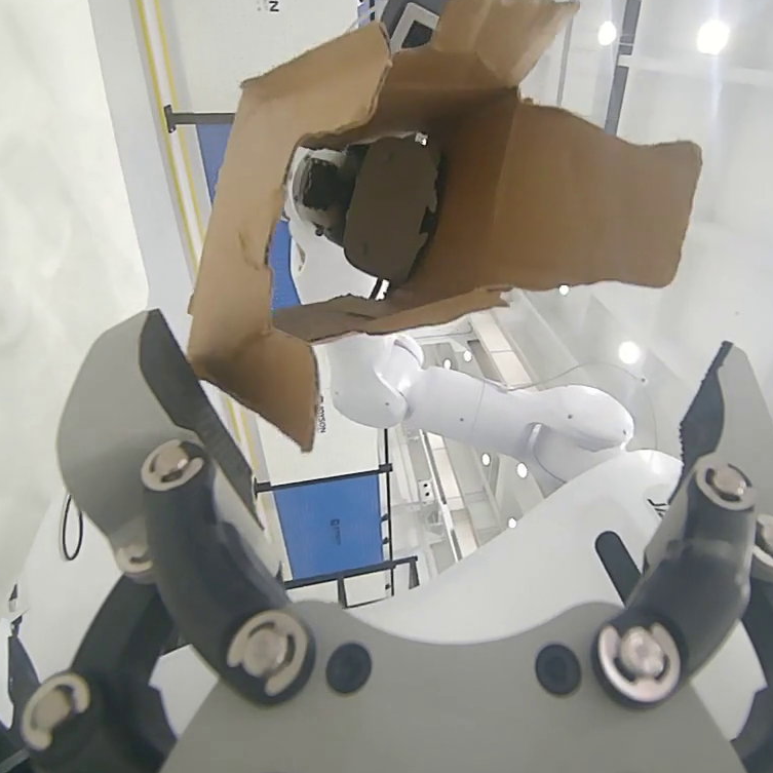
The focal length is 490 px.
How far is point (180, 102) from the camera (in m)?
2.616
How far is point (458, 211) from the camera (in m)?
0.178
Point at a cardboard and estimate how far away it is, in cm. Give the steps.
Pixel: (546, 199)
Opposite edges: (343, 35), (470, 311)
Span in the image = √((470 - 343)² + (311 - 35)²) = 304 px
Physical span ≈ 8.4 cm
Distance = focal length · physical span / span in the image = 490 · 8.4 / 304 = 13.5 cm
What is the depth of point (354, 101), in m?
0.106
